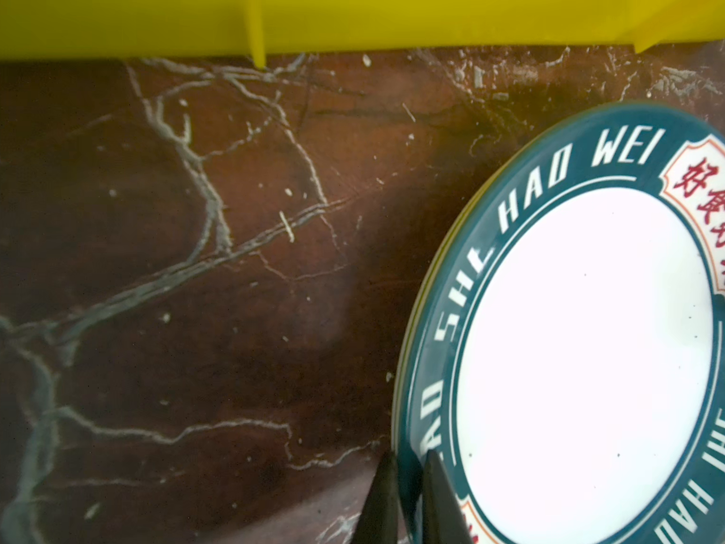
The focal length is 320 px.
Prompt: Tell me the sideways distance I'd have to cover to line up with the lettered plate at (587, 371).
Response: That's 8.0 cm to the right.

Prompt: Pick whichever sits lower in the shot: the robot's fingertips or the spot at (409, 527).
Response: The spot at (409, 527) is lower in the shot.

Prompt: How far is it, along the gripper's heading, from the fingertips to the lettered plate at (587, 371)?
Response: 4.7 cm along the approach axis.

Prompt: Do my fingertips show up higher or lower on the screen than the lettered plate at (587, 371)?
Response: In the camera image, the fingertips appear lower than the lettered plate at (587, 371).

